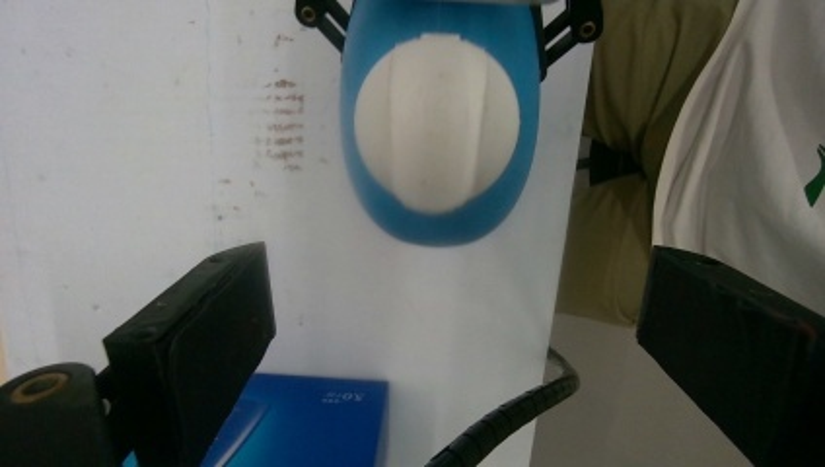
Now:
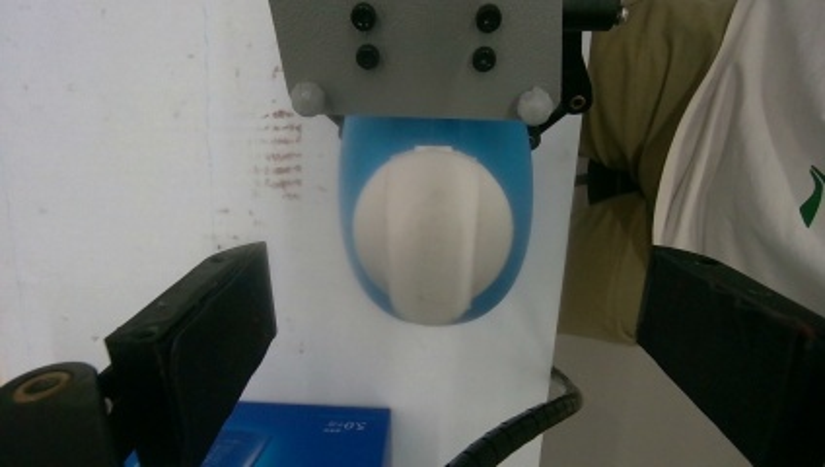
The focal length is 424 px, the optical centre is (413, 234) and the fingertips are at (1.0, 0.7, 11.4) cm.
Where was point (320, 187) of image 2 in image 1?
[321, 159]
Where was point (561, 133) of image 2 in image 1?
[566, 94]
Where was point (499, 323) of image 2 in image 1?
[498, 296]
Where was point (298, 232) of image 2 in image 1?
[299, 203]
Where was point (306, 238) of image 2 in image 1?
[307, 209]
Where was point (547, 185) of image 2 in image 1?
[550, 161]
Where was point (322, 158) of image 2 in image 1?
[324, 129]
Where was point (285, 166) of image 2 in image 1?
[286, 137]
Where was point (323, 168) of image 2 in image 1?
[325, 140]
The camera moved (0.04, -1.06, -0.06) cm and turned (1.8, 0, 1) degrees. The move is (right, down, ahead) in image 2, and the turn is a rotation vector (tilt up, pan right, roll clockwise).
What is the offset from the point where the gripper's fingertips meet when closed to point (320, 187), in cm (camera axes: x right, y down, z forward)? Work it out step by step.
Same point in image 1: (321, 159)
Lens distortion: small
Corrected for the turn = (321, 159) rotated by (-1.8, 0, -1) degrees = (320, 174)
Parallax in y = 174 - 187 = -13 px
Pixels from centre = 174 - 234 = -60 px
Depth = (focal length · move down - pixels from centre · move ahead) / parallax = (424 · (-1.06) - (-60) · (-0.06)) / (-13) = (-449.44 - 3.6) / (-13) = -453.04 / (-13) = 34.8 cm
Right of the camera = (x - centre x) · depth / focal length = (320 - 413) · 34.8 / 424 = -7.6 cm
Down from the camera = (y - centre y) · depth / focal length = (187 - 234) · 34.8 / 424 = -3.9 cm
Offset = (right, down, depth) - fingertips = (-7.6, -3.9, 34.8) - (1.0, 0.7, 11.4) = (-8.6, -4.6, 23.4) cm
Between the fingers? no
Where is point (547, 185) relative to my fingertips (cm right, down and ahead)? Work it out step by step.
Same point in image 1: (550, 161)
Lens distortion: small
Corrected for the turn = (550, 161) rotated by (-1.8, 0, -1) degrees = (548, 172)
Parallax in y = 172 - 185 = -13 px
Pixels from centre = 172 - 234 = -62 px
Depth = (focal length · move down - pixels from centre · move ahead) / parallax = (424 · (-1.06) - (-62) · (-0.06)) / (-13) = (-449.44 - 3.72) / (-13) = -453.16 / (-13) = 34.9 cm
Right of the camera = (x - centre x) · depth / focal length = (547 - 413) · 34.9 / 424 = 11.0 cm
Down from the camera = (y - centre y) · depth / focal length = (185 - 234) · 34.9 / 424 = -4.0 cm
Offset = (right, down, depth) - fingertips = (11.0, -4.0, 34.9) - (1.0, 0.7, 11.4) = (10.0, -4.7, 23.5) cm
Between the fingers? no
